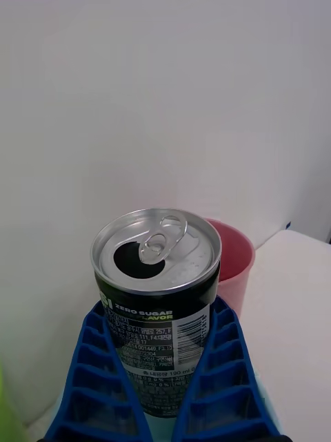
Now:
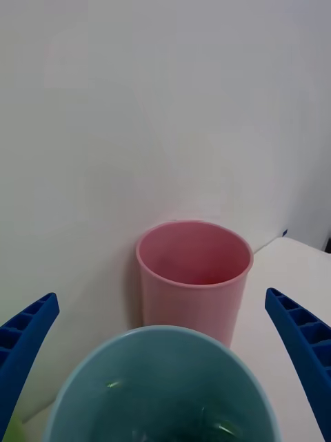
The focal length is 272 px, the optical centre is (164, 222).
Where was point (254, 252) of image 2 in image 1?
[256, 247]
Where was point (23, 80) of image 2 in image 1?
[8, 82]
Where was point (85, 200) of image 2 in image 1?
[80, 202]
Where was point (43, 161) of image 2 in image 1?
[34, 164]
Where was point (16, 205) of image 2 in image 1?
[10, 210]
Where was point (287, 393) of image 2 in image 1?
[295, 389]
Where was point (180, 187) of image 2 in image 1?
[178, 184]
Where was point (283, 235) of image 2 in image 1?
[286, 227]
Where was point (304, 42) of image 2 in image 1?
[301, 29]
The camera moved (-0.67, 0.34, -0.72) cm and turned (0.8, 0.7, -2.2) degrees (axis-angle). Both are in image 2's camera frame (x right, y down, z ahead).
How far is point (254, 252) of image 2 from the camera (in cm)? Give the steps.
In image 1: (256, 247)
Lens distortion: small
Corrected for the turn = (256, 247) rotated by (-0.8, -0.7, 2.2) degrees = (251, 254)
Parallax in x = 251 - 254 = -3 px, too small to triangulate
Depth by eye ≈ 74.4 cm
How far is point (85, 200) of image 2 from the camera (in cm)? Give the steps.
In image 1: (80, 202)
Lens distortion: small
Corrected for the turn = (80, 202) rotated by (-0.8, -0.7, 2.2) degrees = (77, 202)
Parallax in x = 77 - 85 = -8 px, too small to triangulate
Depth by eye ≈ 32.7 cm
